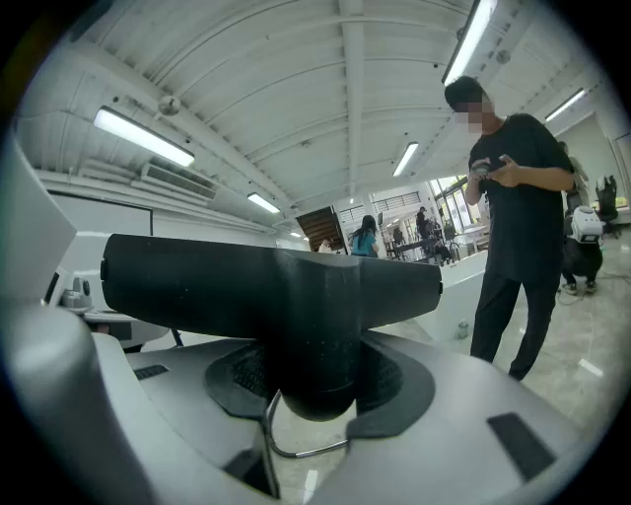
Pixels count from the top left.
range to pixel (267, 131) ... 1.57 m
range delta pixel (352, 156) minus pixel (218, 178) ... 0.42 m
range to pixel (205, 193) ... 2.15 m
